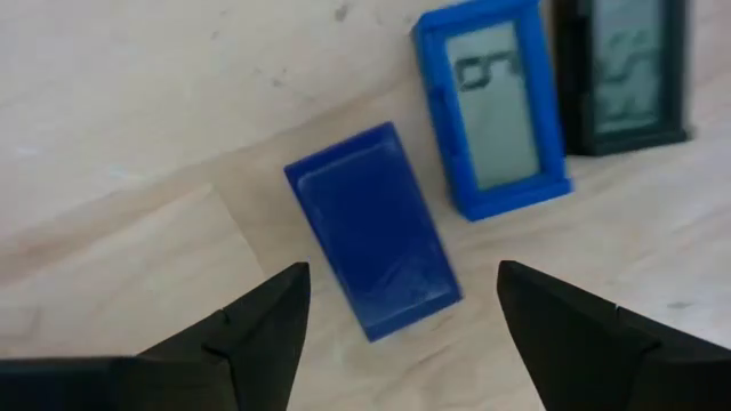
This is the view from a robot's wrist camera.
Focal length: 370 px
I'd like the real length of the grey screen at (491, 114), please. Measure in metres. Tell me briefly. Physically, the grey screen at (491, 114) is about 0.050 metres in length.
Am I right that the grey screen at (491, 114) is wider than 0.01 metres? Yes
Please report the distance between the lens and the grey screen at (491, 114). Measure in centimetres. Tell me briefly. In this image, the depth of the grey screen at (491, 114) is roughly 12.1 centimetres.
